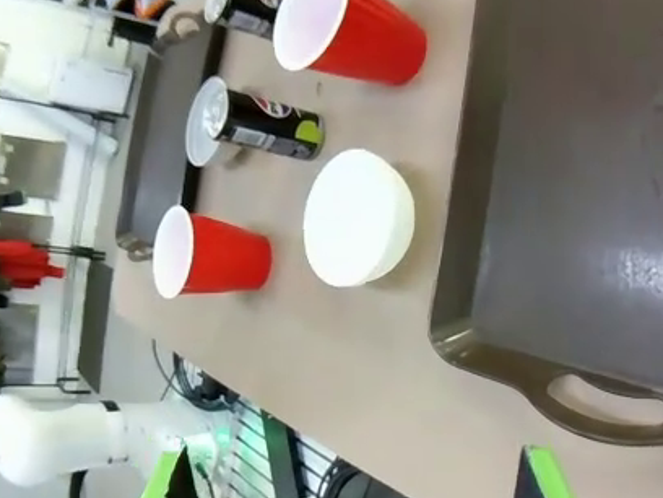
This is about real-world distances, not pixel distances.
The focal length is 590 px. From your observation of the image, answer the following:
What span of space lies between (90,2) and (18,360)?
258.0 centimetres

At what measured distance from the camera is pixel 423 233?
47.3cm

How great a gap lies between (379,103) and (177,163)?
0.403 meters

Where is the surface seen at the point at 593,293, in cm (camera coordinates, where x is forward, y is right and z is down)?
(34.6, 16.5, 2.6)

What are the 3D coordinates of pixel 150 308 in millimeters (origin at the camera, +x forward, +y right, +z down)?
(926, -295, 93)

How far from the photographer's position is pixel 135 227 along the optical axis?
98.3 centimetres

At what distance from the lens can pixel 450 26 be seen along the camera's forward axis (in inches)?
18.58

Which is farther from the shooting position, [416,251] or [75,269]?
[75,269]

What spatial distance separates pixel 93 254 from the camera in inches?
160.75

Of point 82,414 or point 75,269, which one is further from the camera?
point 75,269

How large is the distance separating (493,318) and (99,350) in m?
3.995

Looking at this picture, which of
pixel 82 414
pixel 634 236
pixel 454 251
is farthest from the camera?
pixel 82 414

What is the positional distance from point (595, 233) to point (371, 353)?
0.229m

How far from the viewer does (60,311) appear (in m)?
4.057

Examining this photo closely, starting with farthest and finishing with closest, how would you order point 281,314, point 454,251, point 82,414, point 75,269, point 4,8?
point 75,269
point 4,8
point 82,414
point 281,314
point 454,251

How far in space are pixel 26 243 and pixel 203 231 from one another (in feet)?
12.428

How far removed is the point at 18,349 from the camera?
3.907 meters

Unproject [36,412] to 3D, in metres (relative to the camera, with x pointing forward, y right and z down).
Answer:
(0.805, -0.455, 0.243)

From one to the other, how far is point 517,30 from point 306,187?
0.277 meters

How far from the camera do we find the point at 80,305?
13.493 feet

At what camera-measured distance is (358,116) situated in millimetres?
555

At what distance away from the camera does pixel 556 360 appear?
14.23 inches

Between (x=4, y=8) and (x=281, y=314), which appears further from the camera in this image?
(x=4, y=8)
